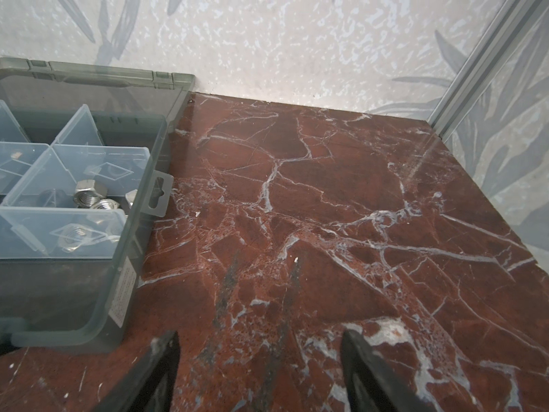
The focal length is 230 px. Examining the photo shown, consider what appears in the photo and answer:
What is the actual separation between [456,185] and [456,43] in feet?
0.728

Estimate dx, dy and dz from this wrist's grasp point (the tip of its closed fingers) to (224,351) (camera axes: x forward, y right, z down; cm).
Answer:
(6.0, -2.5, 4.1)

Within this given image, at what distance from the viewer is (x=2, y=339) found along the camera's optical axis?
9.9 centimetres

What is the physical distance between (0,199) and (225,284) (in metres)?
0.218

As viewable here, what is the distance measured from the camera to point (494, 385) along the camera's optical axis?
0.564 ft

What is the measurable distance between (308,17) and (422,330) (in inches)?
15.42

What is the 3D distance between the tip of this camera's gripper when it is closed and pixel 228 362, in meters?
0.076

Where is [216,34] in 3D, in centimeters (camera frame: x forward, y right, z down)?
(35.7, -9.1, -24.9)

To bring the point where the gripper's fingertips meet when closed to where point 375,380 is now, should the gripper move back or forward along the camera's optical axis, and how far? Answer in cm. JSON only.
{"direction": "back", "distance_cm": 2.5}

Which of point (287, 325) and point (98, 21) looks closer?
point (287, 325)

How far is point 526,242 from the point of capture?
0.317 metres

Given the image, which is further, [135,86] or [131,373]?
[135,86]

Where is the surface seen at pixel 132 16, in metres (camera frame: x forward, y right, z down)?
(0.335, -0.215, -0.267)

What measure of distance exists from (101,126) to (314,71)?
0.326 meters

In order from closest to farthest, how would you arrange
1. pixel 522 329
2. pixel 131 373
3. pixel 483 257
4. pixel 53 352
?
pixel 131 373, pixel 53 352, pixel 522 329, pixel 483 257

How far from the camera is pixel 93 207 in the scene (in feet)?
0.620

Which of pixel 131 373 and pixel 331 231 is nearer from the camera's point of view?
pixel 131 373

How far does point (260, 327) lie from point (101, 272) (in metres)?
0.128

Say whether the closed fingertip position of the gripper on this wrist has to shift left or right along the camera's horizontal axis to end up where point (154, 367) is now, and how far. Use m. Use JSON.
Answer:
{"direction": "left", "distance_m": 0.029}

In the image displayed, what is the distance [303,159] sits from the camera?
30.4 cm

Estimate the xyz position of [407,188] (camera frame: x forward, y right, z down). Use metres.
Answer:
(0.298, 0.161, -0.020)

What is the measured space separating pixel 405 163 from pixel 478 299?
0.176 meters

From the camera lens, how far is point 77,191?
18.5cm

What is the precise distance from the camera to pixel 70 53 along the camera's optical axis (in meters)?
0.361

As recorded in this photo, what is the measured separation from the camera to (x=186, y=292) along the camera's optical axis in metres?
0.173

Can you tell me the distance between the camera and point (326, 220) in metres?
0.244

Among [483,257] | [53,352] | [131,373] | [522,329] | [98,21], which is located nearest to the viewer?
[131,373]
